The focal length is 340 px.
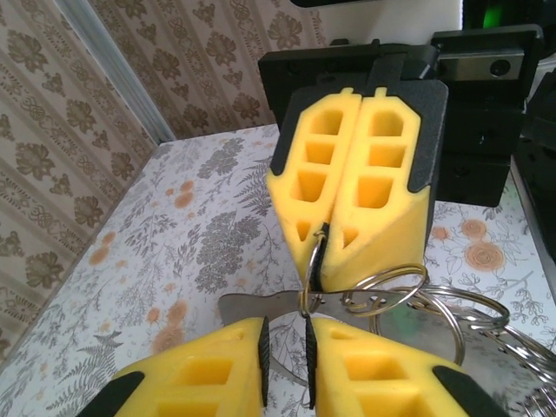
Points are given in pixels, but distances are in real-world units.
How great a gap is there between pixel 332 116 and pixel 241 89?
68.5 centimetres

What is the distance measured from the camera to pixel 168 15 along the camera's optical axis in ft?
2.16

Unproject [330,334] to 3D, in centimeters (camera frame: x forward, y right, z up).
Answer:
(7.9, 1.2, -2.9)

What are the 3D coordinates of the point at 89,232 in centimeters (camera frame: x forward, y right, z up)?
(69.0, -39.4, -4.8)

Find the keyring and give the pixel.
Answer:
(313, 257)

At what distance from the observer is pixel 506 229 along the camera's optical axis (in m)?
0.39

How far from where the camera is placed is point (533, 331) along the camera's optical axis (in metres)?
0.32

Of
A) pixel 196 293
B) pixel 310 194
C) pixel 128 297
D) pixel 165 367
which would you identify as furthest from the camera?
pixel 128 297

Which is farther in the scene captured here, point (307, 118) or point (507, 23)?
point (507, 23)

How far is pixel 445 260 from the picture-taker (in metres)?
0.39

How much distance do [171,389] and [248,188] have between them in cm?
55.2

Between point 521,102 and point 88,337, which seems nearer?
point 521,102

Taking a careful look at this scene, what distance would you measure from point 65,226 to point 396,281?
0.70 m

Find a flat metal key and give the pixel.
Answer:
(247, 305)

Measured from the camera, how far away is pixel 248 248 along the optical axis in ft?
1.66

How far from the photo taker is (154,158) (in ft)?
2.62

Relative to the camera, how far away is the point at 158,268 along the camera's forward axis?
0.54 metres

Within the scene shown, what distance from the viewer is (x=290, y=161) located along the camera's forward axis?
0.364 ft

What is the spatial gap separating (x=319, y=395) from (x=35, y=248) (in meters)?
0.68
